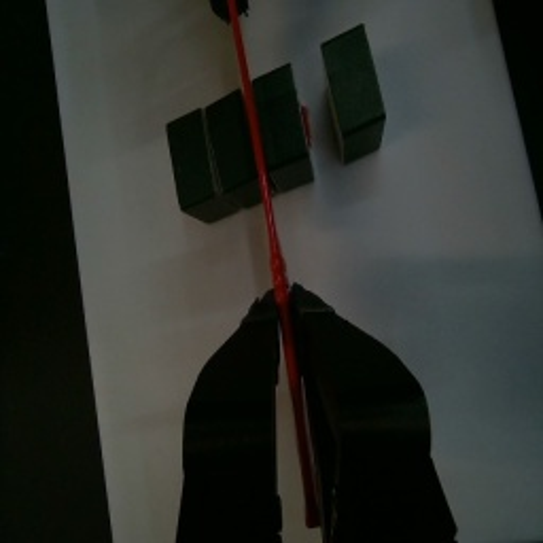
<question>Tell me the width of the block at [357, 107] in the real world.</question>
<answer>22 mm</answer>
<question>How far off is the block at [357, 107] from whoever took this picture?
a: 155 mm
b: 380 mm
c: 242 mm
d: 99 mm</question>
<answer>a: 155 mm</answer>
